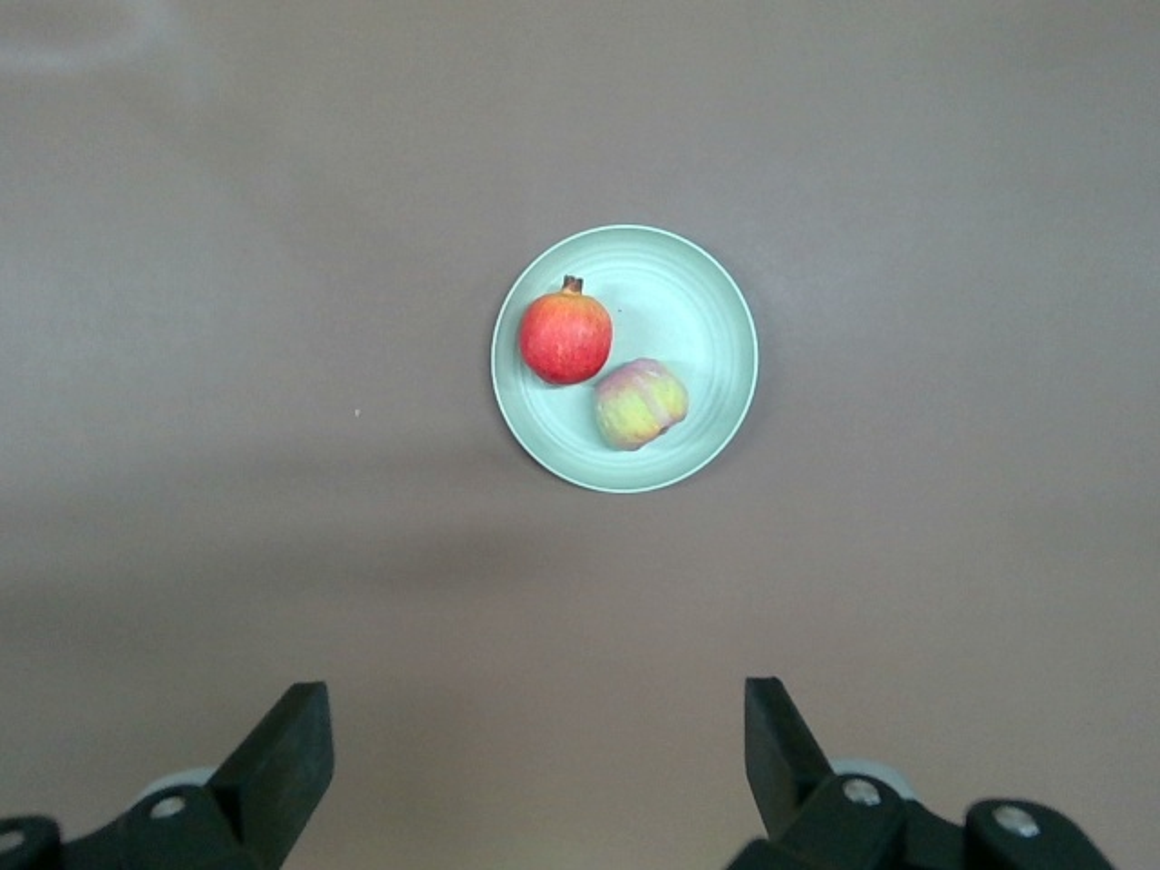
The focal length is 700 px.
Would the mint green plate at x=678, y=309 slide through a gap that the blushed fruit at x=566, y=327 only barely fits through?
A: no
B: yes

A

Suppose the blushed fruit at x=566, y=327 gets the label 'larger item' and the mint green plate at x=678, y=309 gets 'smaller item'. Is that labeling mistaken?
A: no
B: yes

B

